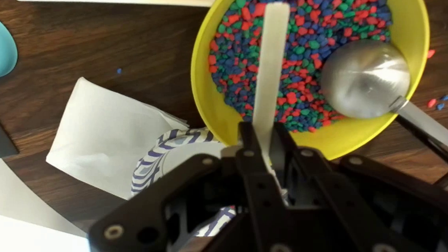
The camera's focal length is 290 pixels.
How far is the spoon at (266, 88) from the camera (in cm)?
15.8
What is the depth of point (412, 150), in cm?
34.0
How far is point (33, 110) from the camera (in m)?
0.298
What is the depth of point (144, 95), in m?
0.295
